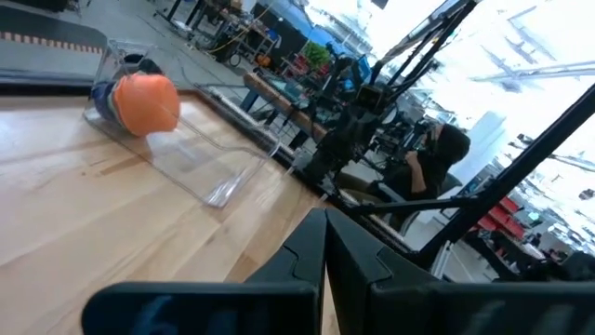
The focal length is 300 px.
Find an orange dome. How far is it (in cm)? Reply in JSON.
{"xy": [145, 92], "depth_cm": 39.5}
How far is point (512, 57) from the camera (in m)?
3.913
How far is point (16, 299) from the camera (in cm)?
19.7
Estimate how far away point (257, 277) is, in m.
0.060
